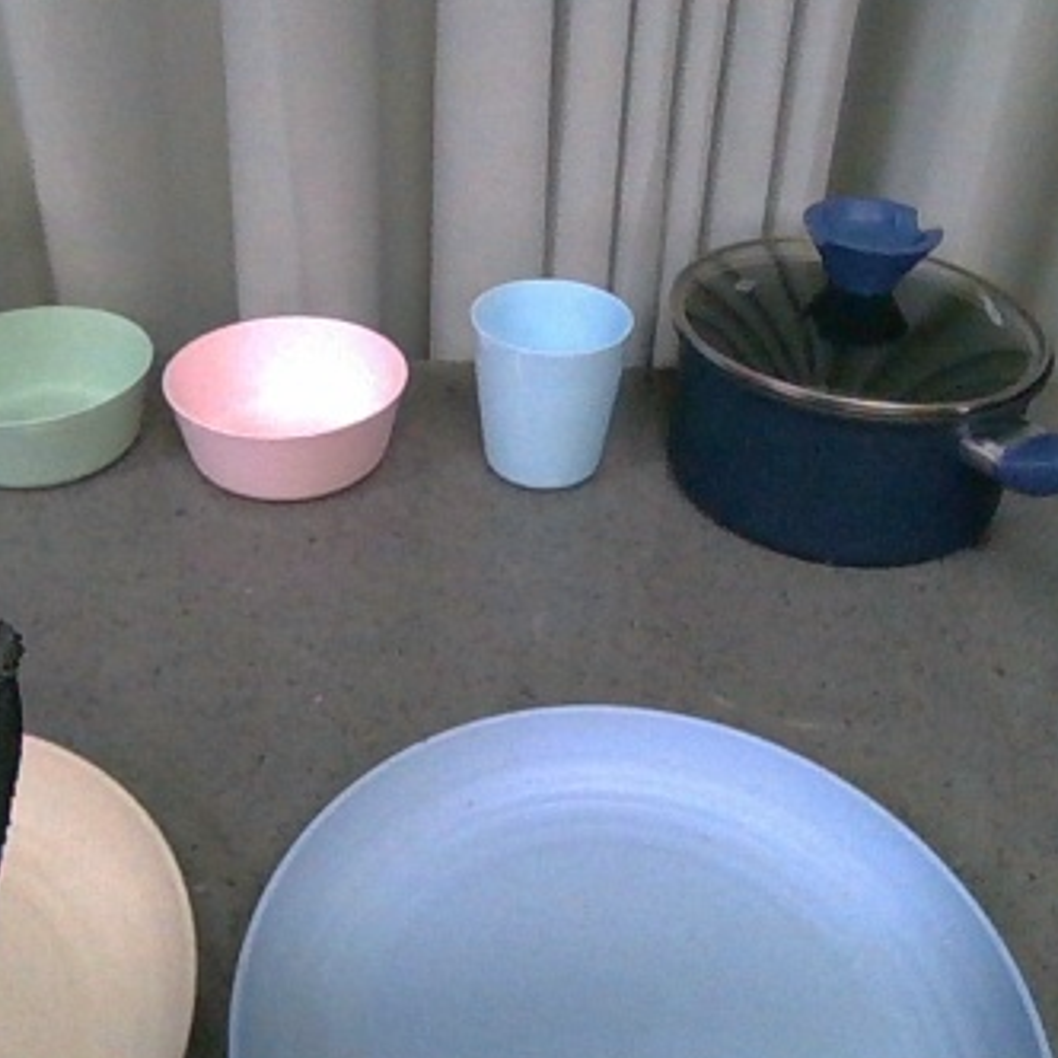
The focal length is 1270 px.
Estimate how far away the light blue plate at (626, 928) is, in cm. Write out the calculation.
Actual size: about 22.0 cm
Edge pixels: (250, 928), (992, 928)
Size in the image = 992 - 250 = 742 px
Distance from the camera = focal length * actual size / size in the image = 1270 * 22.0 / 742 = 37.7 cm
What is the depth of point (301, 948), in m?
0.374
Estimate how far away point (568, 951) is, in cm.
39.2
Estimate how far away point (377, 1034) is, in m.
0.366
